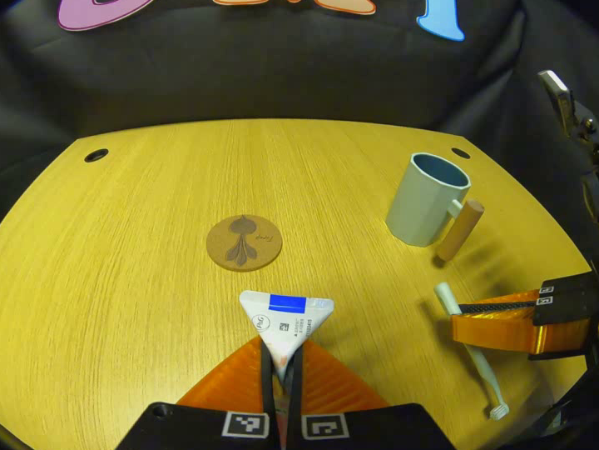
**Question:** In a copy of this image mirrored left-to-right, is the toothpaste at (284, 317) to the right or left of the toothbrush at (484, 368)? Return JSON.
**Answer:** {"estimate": "right"}

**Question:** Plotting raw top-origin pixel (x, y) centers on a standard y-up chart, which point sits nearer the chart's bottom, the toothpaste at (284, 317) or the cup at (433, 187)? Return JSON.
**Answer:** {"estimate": "the cup"}

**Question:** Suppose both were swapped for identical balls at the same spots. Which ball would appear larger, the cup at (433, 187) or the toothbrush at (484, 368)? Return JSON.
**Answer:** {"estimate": "the toothbrush"}

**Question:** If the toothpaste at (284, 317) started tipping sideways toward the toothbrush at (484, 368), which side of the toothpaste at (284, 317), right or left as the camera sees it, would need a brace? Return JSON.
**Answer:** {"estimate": "right"}

